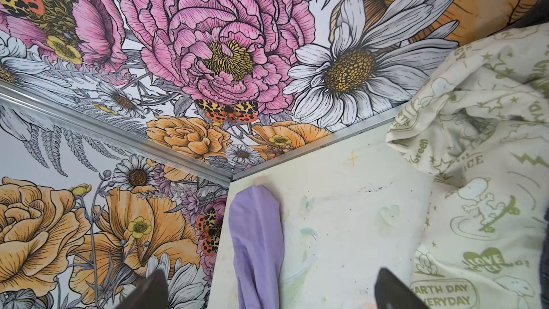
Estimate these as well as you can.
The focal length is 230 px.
the cream doodle-print cloth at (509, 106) left or right of hand: right
the cream doodle-print cloth depth from viewpoint (mm): 253
